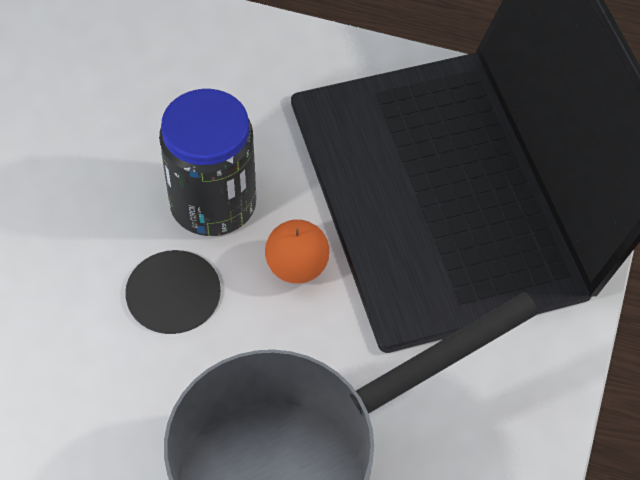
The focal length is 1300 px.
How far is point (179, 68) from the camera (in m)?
1.380
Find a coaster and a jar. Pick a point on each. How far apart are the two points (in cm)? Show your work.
Coaster: at (173, 292), depth ≈ 122.7 cm
Jar: at (208, 161), depth ≈ 116.1 cm
Difference in the image plane ≈ 12.6 cm
Depth difference = 122.7 - 116.1 = 6.6 cm
Total distance = sqrt(difference in the image plane^2 + depth difference^2) = sqrt(12.6^2 + 6.6^2) = 14.2 cm
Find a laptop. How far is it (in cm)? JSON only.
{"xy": [484, 171], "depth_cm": 129.7}
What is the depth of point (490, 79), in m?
1.358
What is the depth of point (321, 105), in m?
1.340
